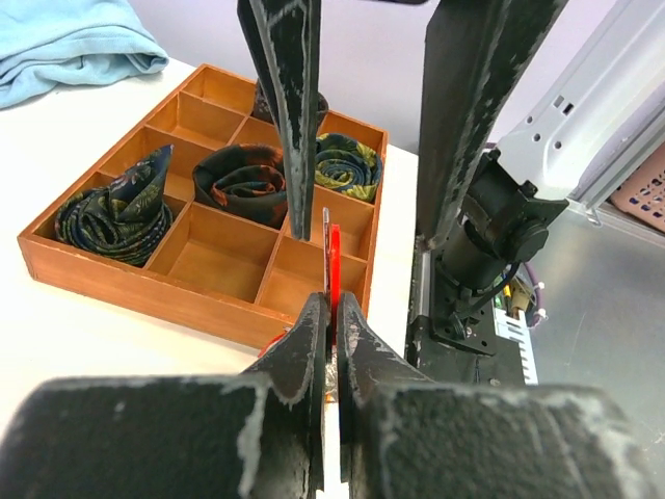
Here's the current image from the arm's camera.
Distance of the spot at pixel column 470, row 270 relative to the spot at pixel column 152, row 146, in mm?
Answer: approx 347 millimeters
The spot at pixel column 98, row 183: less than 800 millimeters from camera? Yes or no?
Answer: Yes.
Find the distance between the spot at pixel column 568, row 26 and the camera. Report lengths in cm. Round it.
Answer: Maybe 54 centimeters.
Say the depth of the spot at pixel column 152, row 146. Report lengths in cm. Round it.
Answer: Looks like 41 centimeters.
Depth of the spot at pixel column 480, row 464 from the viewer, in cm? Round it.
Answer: The camera is 3 centimeters from the spot at pixel column 480, row 464.
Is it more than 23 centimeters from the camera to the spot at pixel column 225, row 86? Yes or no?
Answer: Yes.
